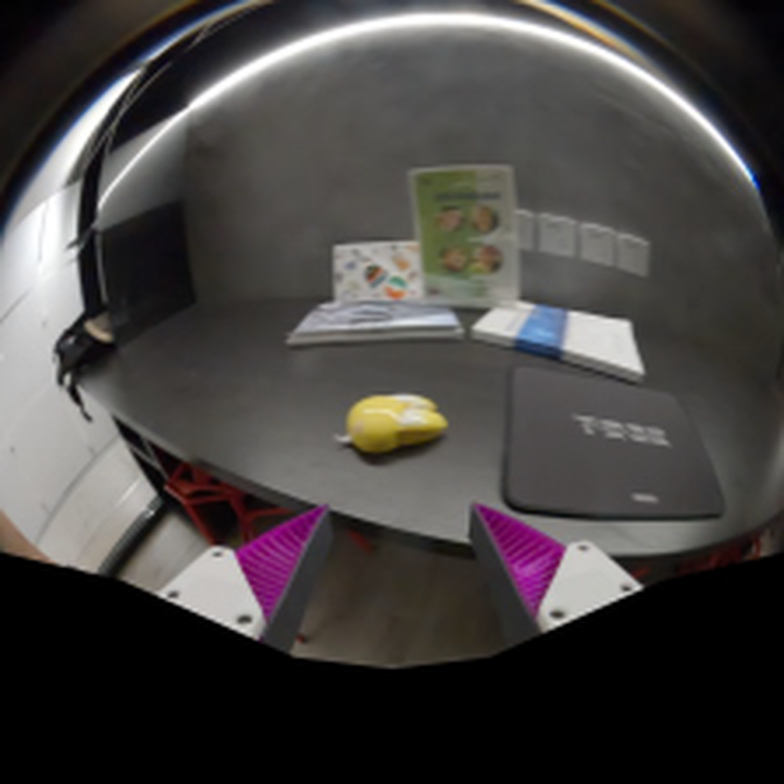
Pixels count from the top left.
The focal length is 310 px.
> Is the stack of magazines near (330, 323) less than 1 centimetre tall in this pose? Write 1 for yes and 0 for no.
0
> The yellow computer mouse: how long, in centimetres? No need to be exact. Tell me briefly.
close to 9 centimetres
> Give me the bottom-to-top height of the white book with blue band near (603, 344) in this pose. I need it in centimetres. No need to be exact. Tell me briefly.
It's 3 centimetres tall.
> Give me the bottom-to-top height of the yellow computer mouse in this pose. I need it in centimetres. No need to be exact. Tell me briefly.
It stands 3 centimetres high.
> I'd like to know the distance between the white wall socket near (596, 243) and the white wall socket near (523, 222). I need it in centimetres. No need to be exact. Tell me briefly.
~18 centimetres
